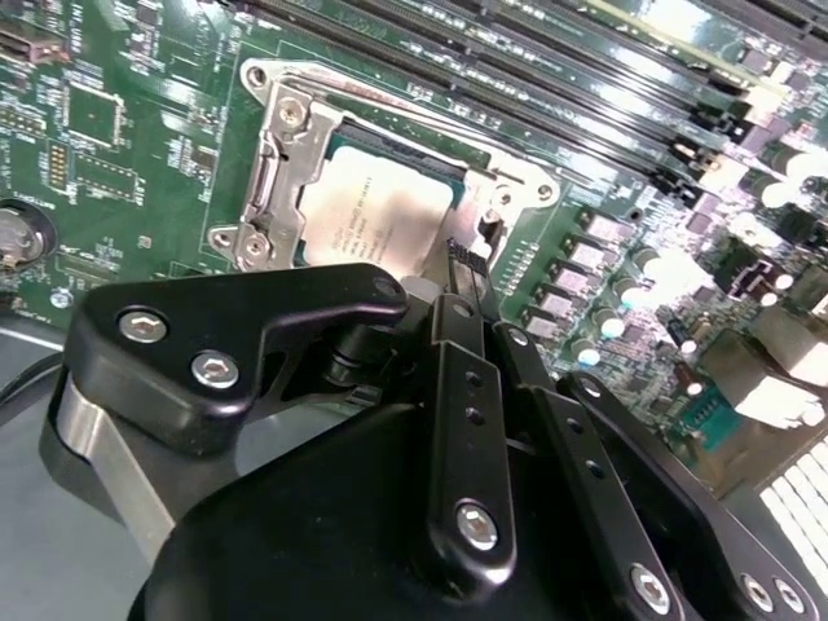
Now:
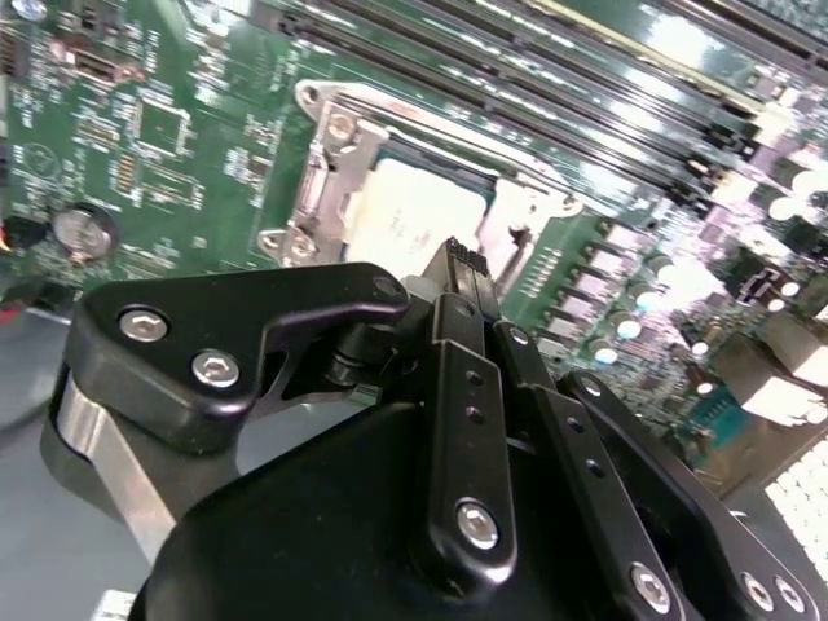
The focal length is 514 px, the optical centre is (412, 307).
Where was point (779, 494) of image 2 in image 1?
[774, 500]
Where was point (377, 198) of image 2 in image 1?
[335, 190]
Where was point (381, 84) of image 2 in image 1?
[334, 63]
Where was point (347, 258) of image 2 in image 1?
[305, 255]
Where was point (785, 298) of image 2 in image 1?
[779, 291]
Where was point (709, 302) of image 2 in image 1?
[697, 296]
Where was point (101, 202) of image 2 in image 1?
[32, 199]
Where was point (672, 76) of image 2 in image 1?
[654, 50]
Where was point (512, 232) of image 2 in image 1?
[484, 224]
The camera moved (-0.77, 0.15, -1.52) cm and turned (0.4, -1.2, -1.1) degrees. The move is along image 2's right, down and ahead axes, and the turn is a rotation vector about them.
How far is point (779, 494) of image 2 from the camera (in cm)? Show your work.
Match in image 1: (774, 500)
Lens distortion: small
Without the rotation = (774, 500) rotated by (-0.4, 1.2, 1.1) degrees = (787, 514)
Shift in y = 514 - 494 = 20 px
Pixels from centre = 514 - 307 = 207 px
Depth = (focal length * move down - pixels from centre * move ahead) / shift = (514 * 0.15 - 207 * (-1.52)) / 20 = (77.1 - (-314.64)) / 20 = 391.74 / 20 = 19.6 cm
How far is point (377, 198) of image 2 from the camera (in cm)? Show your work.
Match in image 1: (335, 190)
Lens distortion: small
Without the rotation = (335, 190) rotated by (-0.4, 1.2, 1.1) degrees = (348, 193)
Shift in x = 348 - 377 = -29 px
Pixels from centre = 348 - 412 = -64 px
Depth = (focal length * move right - pixels from centre * move ahead) / shift = (514 * (-0.77) - (-64) * (-1.52)) / (-29) = (-395.78 - 97.28) / (-29) = -493.06 / (-29) = 17.0 cm
